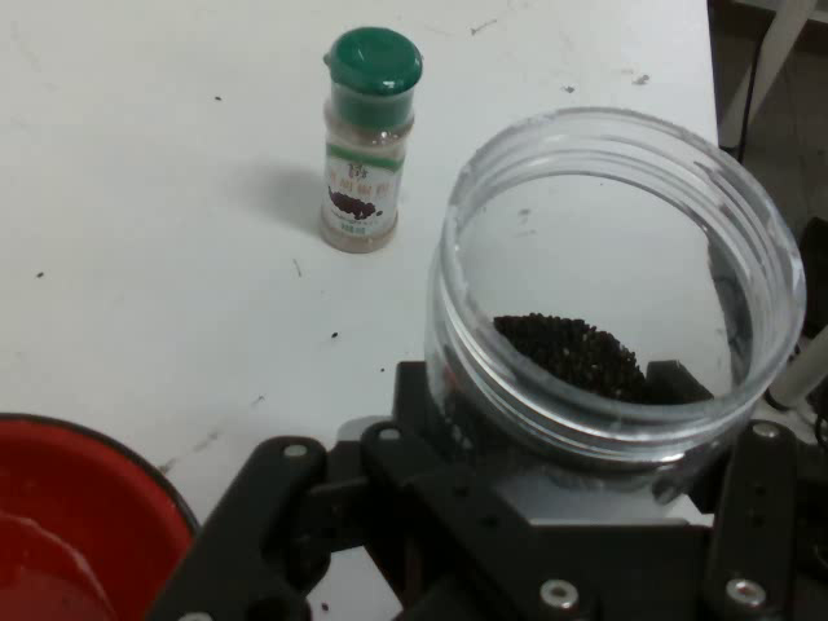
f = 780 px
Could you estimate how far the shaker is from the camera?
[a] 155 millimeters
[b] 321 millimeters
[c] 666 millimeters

b

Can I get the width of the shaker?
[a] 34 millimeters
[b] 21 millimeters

a

